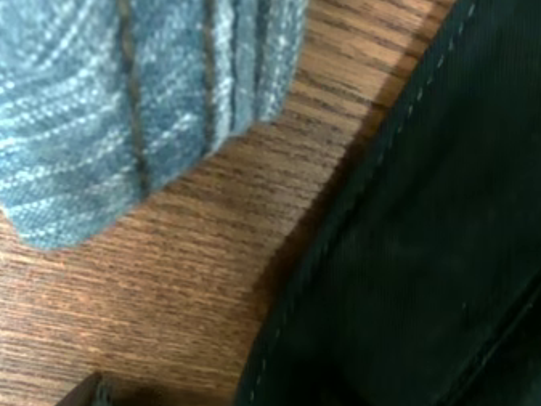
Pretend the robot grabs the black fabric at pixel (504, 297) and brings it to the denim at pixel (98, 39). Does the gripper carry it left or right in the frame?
left
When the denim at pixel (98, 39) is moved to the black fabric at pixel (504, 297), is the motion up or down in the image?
down
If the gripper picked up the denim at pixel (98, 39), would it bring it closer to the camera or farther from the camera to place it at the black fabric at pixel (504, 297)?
farther
